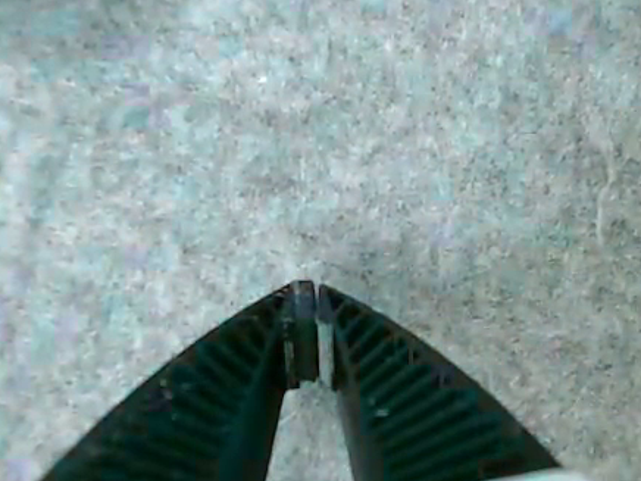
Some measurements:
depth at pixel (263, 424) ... 10.7 cm.
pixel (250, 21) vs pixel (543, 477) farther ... Pixel (250, 21).
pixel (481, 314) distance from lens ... 13.9 cm.
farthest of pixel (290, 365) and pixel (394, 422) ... Pixel (290, 365).
